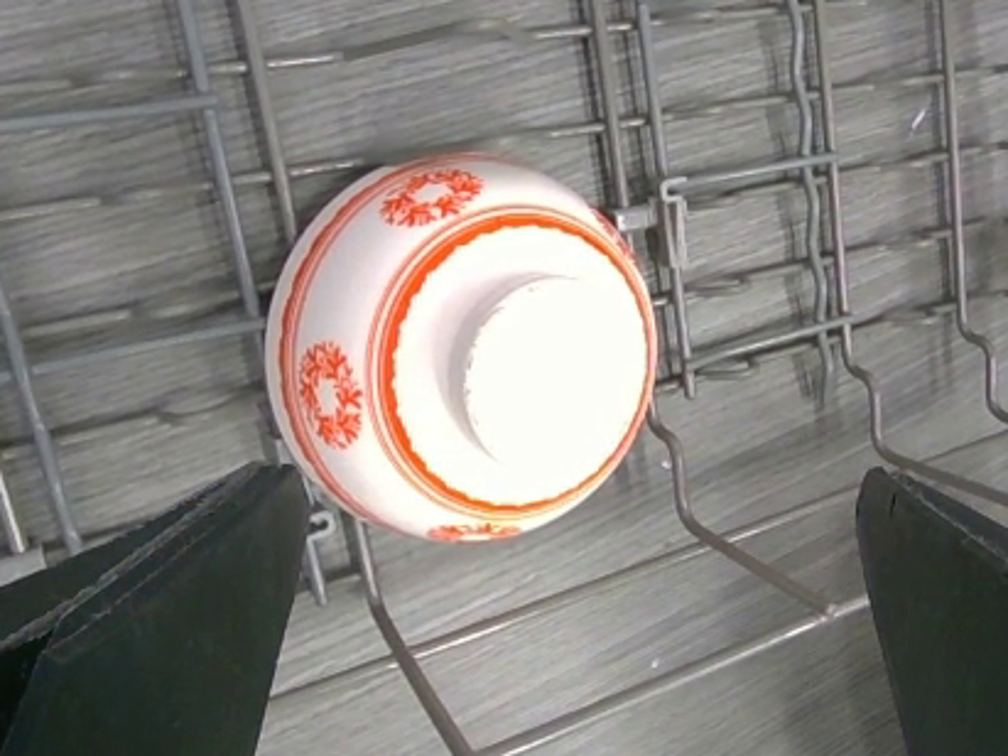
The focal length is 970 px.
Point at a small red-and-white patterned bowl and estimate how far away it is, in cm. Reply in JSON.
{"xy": [464, 339], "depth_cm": 22.6}
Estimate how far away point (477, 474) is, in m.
0.24
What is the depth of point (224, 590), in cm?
11.7
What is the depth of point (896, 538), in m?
0.13
